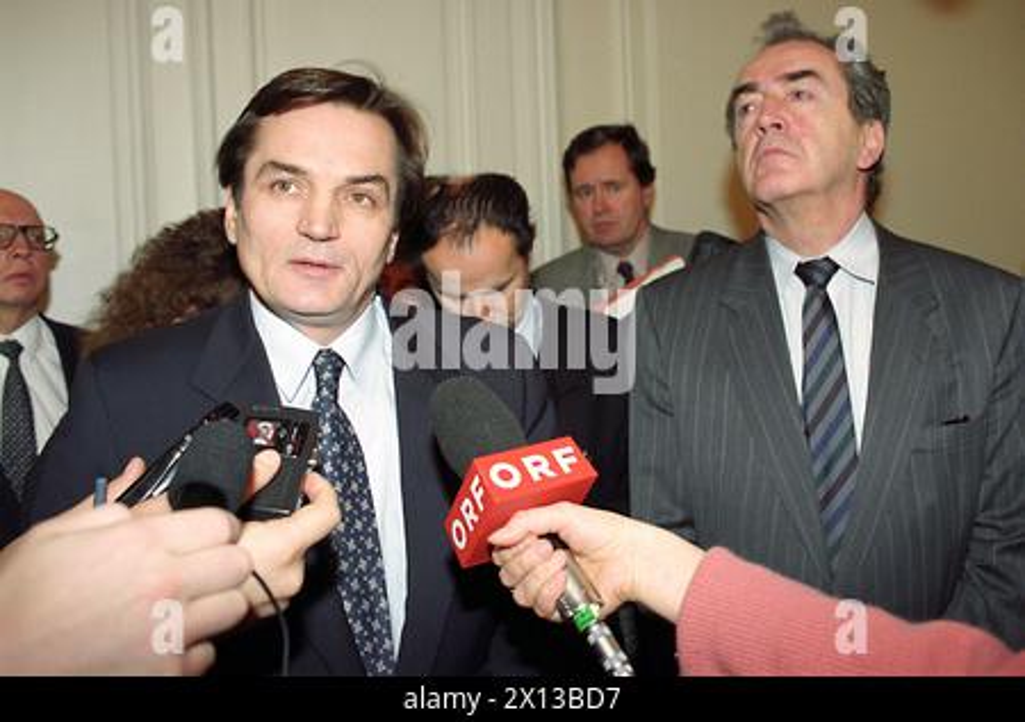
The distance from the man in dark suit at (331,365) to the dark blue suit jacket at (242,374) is 3.3 inches.
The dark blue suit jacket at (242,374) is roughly 19.1 inches across.
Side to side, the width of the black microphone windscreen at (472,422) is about 2.6 inches.
